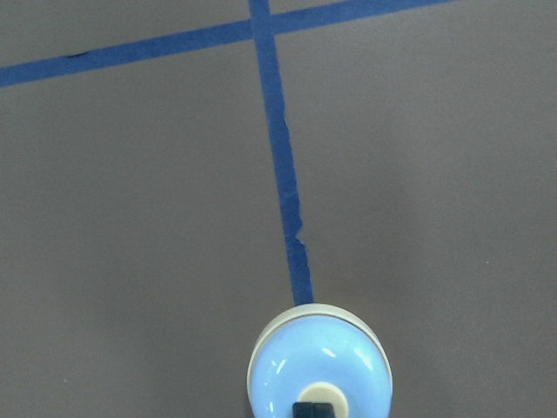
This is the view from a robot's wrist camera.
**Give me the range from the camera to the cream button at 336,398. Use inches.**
6.4in, roughly.

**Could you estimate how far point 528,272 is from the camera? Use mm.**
Point 528,272 sits about 189mm away.

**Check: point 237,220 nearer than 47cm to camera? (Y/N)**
Y

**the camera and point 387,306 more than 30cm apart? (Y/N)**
N

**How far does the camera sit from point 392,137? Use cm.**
19.3cm.

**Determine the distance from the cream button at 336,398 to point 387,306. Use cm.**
Estimated: 5.1cm.

